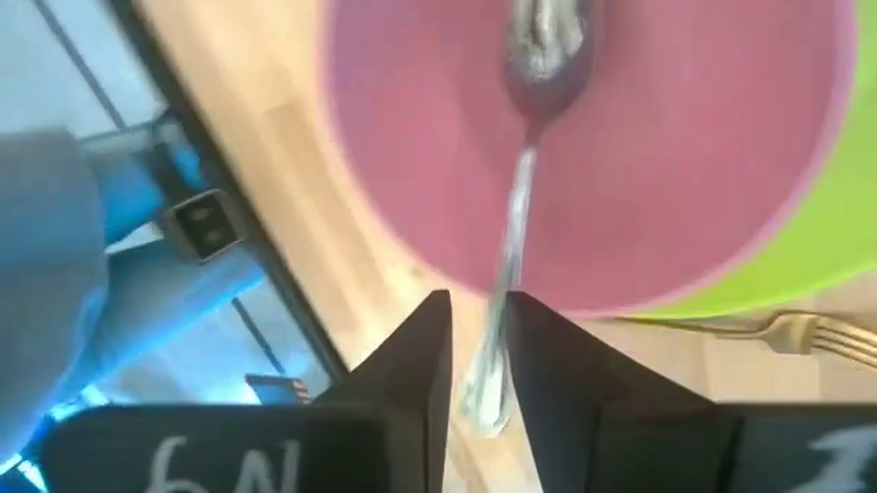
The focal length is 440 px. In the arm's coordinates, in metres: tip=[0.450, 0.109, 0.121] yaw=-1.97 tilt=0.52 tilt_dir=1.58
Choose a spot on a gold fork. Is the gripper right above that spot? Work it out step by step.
Gold fork: pixel (796, 333)
Going straight down, the gripper lands at: (564, 189)
Error right in the picture ~ 0.108 m
Error up in the picture ~ -0.067 m
Picture right, in the arm's axes = (cos(yaw), sin(yaw)) = (cos(-1.97), sin(-1.97)) = (-0.389, -0.921)
Picture up, in the arm's axes = (-sin(yaw), cos(yaw)) = (0.921, -0.389)
Move = error right * picture right + error up * picture up = 0.108 * (-0.389, -0.921) + (-0.067) * (0.921, -0.389) = (-0.104, -0.073) m
New position = tip + move = (0.450, 0.109) + (-0.104, -0.073) = (0.346, 0.036) m
Distance to move = sqrt((-0.104)**2 + (-0.073)**2) = 0.127 m
Lined up (within 0.02 m)? 0.127 >= 0.02, so no
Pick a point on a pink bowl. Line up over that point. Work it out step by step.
Pink bowl: pixel (683, 152)
Going straight down, the gripper lands at: (564, 189)
Error right in the picture ~ 0.037 m
Error up in the picture ~ 0.021 m
Picture right, in the arm's axes = (cos(yaw), sin(yaw)) = (cos(-1.97), sin(-1.97)) = (-0.389, -0.921)
Picture up, in the arm's axes = (-sin(yaw), cos(yaw)) = (0.921, -0.389)
Move = error right * picture right + error up * picture up = 0.037 * (-0.389, -0.921) + 0.021 * (0.921, -0.389) = (0.005, -0.042) m
New position = tip + move = (0.450, 0.109) + (0.005, -0.042) = (0.455, 0.067) m
Distance to move = sqrt(0.005**2 + (-0.042)**2) = 0.042 m
Lined up to begin with (within 0.02 m)? 0.042 >= 0.02, so no
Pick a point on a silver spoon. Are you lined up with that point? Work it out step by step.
Silver spoon: pixel (550, 33)
Going straight down, the gripper lands at: (564, 189)
Error right in the picture ~ -0.018 m
Error up in the picture ~ 0.053 m
Picture right, in the arm's axes = (cos(yaw), sin(yaw)) = (cos(-1.97), sin(-1.97)) = (-0.389, -0.921)
Picture up, in the arm's axes = (-sin(yaw), cos(yaw)) = (0.921, -0.389)
Move = error right * picture right + error up * picture up = -0.018 * (-0.389, -0.921) + 0.053 * (0.921, -0.389) = (0.056, -0.004) m
New position = tip + move = (0.450, 0.109) + (0.056, -0.004) = (0.506, 0.105) m
Distance to move = sqrt(0.056**2 + (-0.004)**2) = 0.056 m
Lined up (within 0.02 m)? 0.056 >= 0.02, so no
